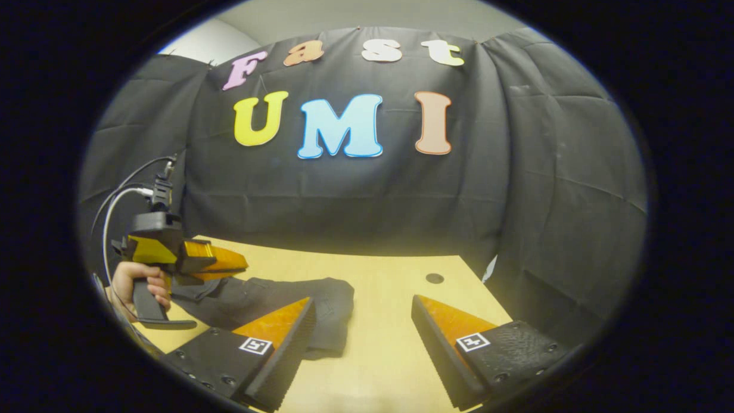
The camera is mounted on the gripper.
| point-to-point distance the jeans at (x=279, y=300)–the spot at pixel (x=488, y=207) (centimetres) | 80.0 |
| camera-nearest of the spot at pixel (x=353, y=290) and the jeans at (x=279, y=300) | jeans at (x=279, y=300) |
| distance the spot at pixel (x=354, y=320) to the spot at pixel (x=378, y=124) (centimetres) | 74.4 |
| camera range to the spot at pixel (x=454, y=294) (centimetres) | 41.9 |
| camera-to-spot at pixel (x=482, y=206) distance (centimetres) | 68.9 |
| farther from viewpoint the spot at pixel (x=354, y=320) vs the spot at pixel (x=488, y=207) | spot at pixel (x=488, y=207) |
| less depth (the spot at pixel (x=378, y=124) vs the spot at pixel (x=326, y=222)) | spot at pixel (x=378, y=124) |
